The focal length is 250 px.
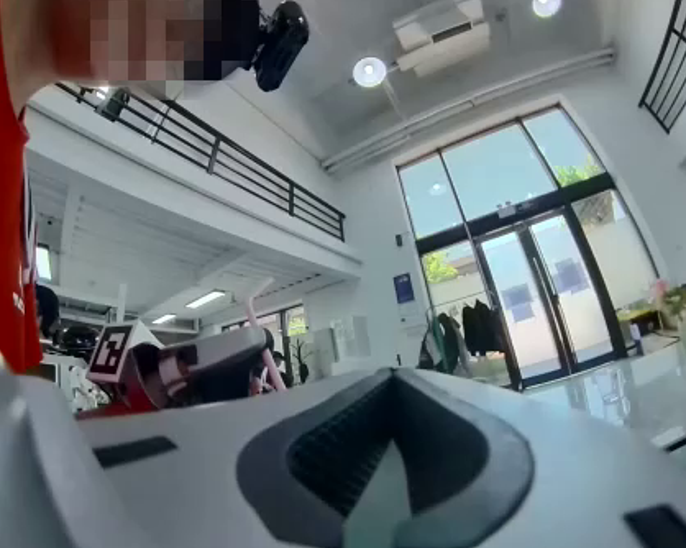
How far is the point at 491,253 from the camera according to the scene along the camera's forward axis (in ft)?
10.905

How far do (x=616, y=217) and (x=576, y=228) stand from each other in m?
0.749

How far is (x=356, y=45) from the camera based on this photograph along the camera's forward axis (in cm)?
320.5

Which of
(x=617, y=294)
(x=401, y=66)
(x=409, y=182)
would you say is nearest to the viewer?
(x=617, y=294)

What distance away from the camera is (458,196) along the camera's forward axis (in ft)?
12.315

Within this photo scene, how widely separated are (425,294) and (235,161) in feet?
10.607

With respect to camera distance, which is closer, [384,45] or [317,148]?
[384,45]

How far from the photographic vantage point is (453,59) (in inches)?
112.56

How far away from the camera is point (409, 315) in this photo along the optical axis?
3.644 meters

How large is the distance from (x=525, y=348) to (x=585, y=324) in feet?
3.081

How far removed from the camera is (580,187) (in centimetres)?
254.7

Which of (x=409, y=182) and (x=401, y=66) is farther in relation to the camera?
(x=409, y=182)

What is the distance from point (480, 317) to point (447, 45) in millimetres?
4222

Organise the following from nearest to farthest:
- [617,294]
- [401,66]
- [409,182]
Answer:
[617,294], [401,66], [409,182]

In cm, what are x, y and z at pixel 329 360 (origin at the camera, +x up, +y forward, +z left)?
(-134.1, 385.1, 24.0)

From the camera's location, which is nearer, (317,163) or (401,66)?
(401,66)

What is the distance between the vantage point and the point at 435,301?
368.8 cm

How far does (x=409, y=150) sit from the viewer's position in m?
4.102

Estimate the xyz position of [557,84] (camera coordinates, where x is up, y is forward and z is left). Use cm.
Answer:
(343.1, 259.3, -373.5)

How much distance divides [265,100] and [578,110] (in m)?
5.379

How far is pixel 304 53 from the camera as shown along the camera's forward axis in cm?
327.7

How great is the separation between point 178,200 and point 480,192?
4.135 meters

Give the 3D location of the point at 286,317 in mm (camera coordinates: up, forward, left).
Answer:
(-938, 5417, 1225)
